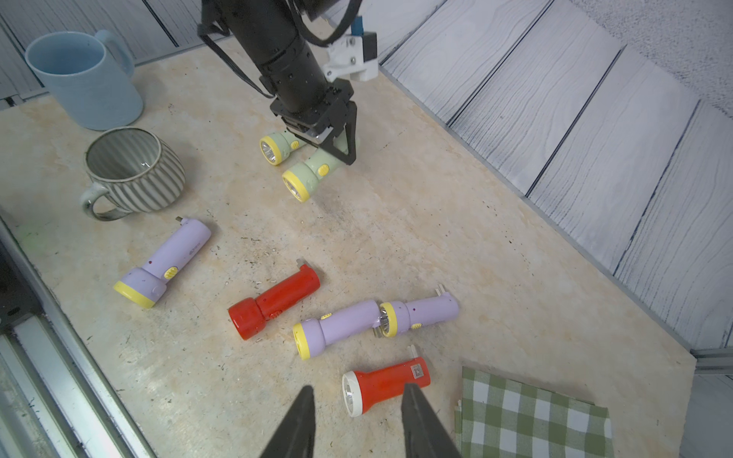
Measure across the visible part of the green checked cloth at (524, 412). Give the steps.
Actual size: about 21.9 cm
Opposite edges: (456, 412), (608, 412)
Size in pixels = 608 - 456 = 152 px
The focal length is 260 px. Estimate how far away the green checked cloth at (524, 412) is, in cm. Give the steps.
Distance = focal length * actual size / size in pixels = 260 * 21.9 / 152 = 37.5 cm
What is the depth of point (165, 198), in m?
0.359
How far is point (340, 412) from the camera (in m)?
0.335
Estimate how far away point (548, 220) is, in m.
0.531
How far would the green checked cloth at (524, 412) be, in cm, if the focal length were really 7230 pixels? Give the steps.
Distance = focal length * actual size / size in pixels = 7230 * 21.9 / 152 = 1041.7 cm
